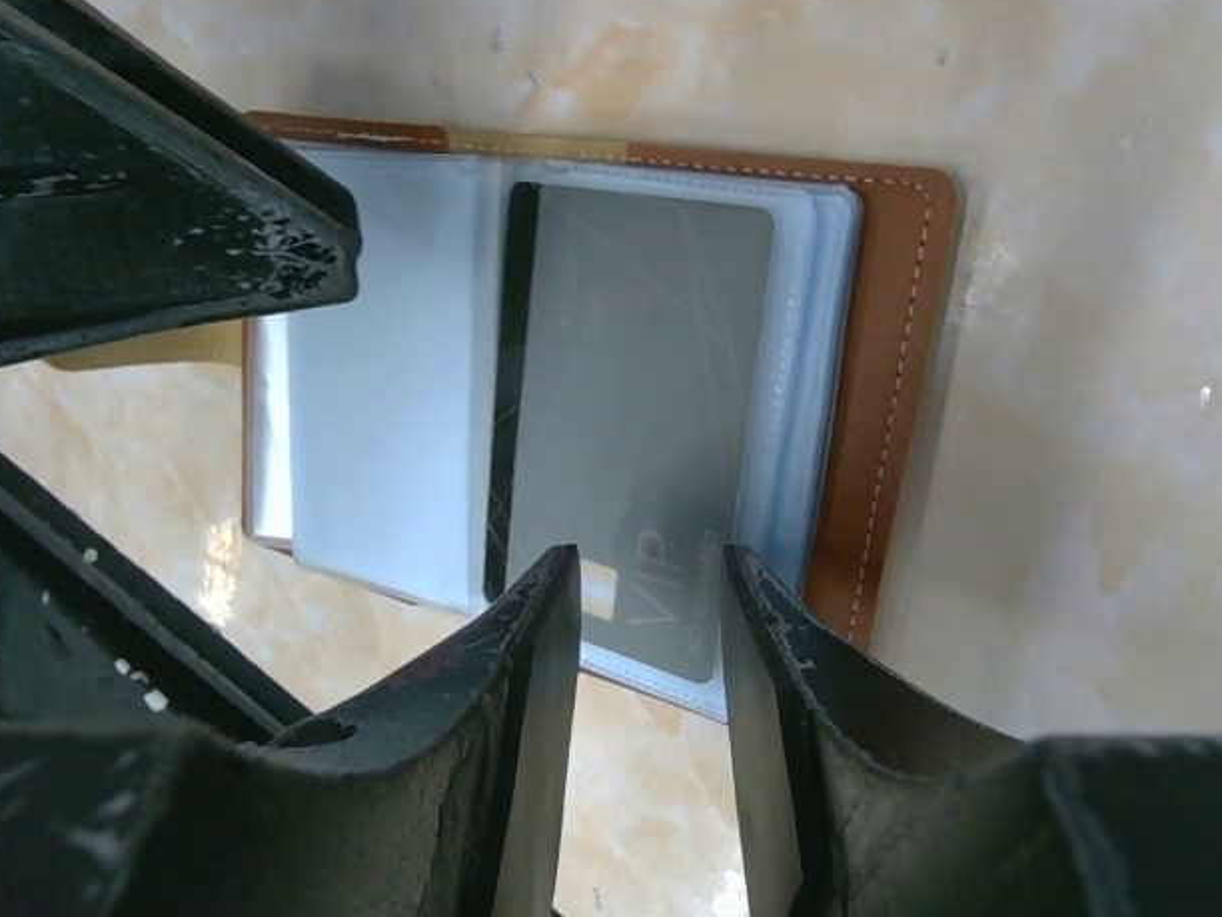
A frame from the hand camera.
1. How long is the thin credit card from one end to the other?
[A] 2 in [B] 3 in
B
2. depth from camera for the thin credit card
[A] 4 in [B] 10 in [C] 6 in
C
